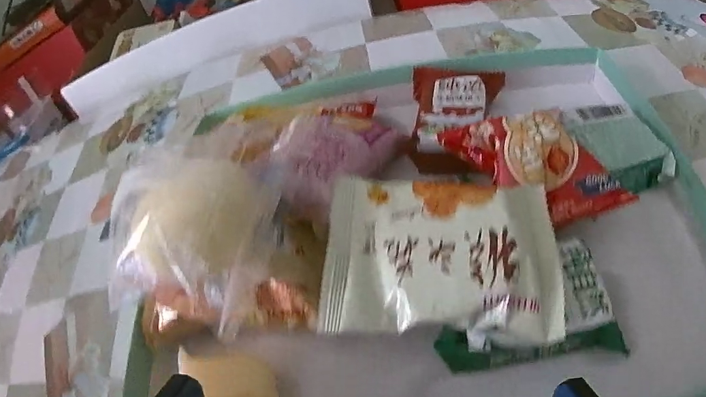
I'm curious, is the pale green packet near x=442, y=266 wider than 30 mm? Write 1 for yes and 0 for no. 1
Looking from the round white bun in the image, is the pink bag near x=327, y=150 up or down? up
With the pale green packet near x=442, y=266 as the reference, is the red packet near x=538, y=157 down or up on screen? up
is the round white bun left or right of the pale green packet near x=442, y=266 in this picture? left
